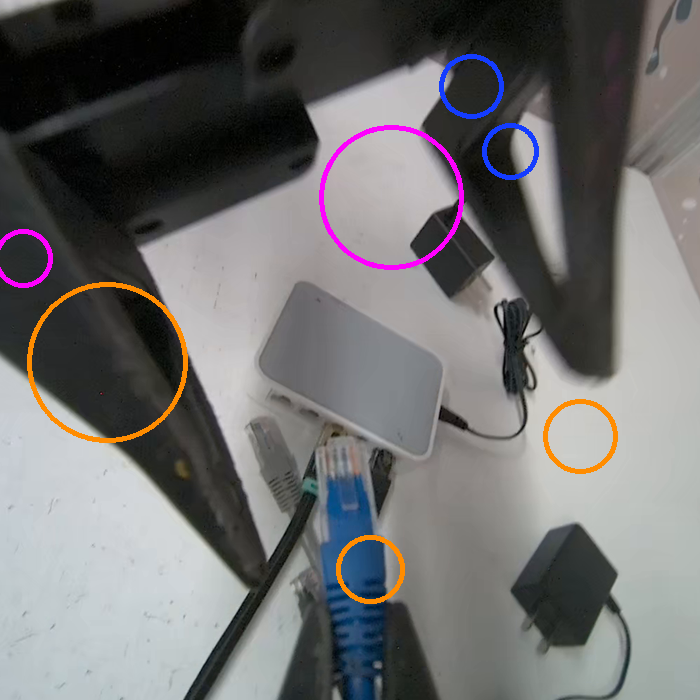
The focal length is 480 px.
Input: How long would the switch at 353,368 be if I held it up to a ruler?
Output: 4.0 inches
